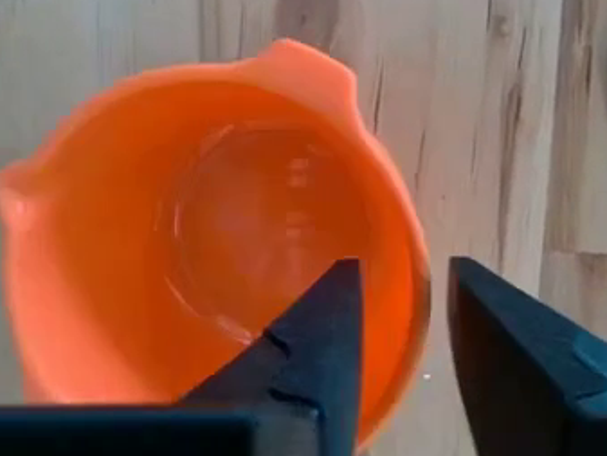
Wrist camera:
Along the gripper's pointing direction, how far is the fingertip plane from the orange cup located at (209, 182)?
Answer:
Roughly 4.4 cm ahead of the tips.
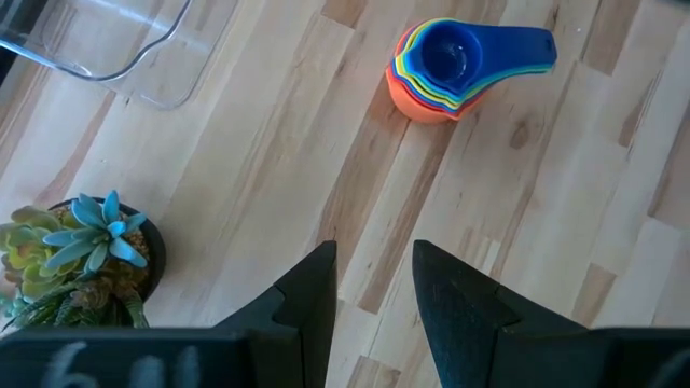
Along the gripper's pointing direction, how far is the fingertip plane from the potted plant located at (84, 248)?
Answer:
Roughly 11.0 cm ahead of the tips.
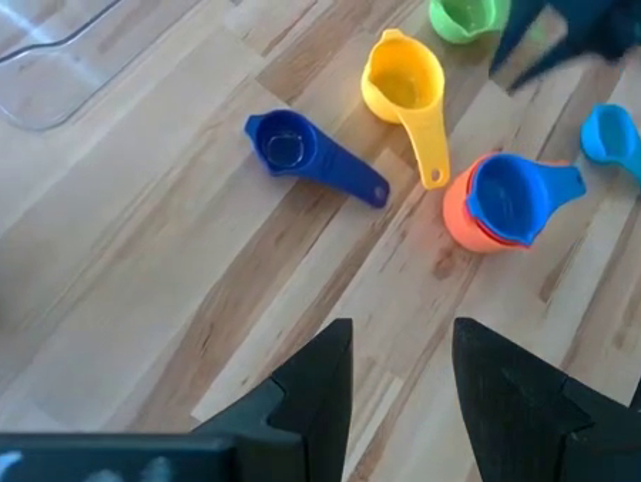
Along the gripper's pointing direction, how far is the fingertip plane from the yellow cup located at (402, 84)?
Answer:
Roughly 36.9 cm ahead of the tips.
